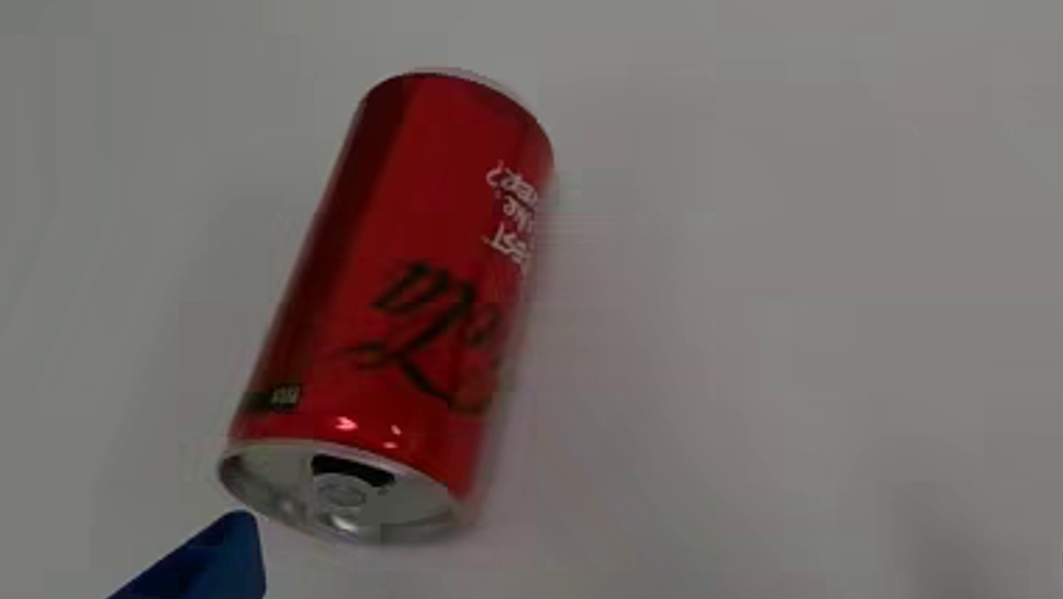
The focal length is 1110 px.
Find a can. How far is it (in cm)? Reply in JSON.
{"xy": [390, 312], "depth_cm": 23.0}
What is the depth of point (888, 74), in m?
0.331
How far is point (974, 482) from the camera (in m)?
0.252
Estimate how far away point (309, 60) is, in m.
0.347
